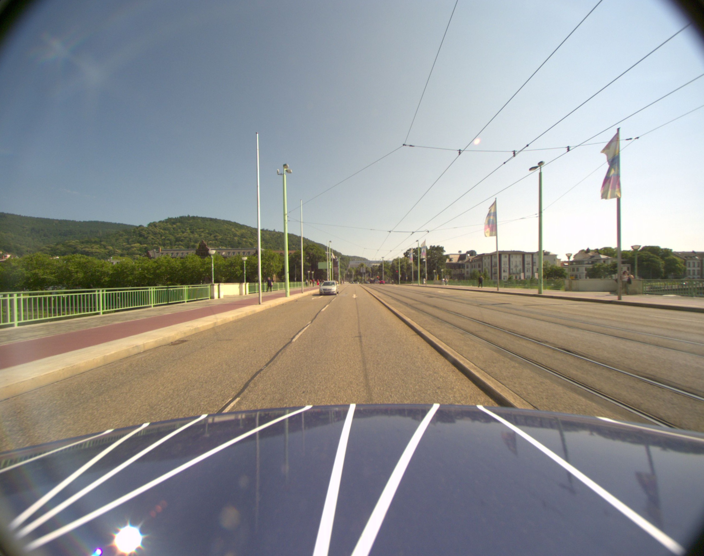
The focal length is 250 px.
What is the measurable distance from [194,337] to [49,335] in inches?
151

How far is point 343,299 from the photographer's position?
19.5 m

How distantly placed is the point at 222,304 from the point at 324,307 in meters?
6.28

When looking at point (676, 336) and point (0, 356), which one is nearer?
point (0, 356)

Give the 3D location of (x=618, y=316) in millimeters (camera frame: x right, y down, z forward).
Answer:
(11143, 1496, 10372)

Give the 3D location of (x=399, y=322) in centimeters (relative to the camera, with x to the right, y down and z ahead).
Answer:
(169, 154, 899)

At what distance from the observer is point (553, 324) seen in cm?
809

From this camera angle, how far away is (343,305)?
15.7 meters

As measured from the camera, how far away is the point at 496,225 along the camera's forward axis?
2626cm

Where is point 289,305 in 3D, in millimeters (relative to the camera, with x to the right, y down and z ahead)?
(-4332, 1650, 16712)

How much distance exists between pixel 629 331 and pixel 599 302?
10.9m

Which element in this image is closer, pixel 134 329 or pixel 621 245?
pixel 134 329

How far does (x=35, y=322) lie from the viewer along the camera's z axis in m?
7.83

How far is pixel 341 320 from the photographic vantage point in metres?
10.0

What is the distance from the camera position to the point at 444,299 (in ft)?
59.4

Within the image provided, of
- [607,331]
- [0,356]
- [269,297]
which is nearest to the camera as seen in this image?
[0,356]

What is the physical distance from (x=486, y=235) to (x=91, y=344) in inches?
1165

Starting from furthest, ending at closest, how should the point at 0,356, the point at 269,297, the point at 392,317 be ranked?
the point at 269,297
the point at 392,317
the point at 0,356

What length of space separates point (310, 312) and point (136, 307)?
8.01 metres

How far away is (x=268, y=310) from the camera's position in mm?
13805

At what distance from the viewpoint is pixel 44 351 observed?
5.47 m

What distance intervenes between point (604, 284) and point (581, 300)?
807 centimetres
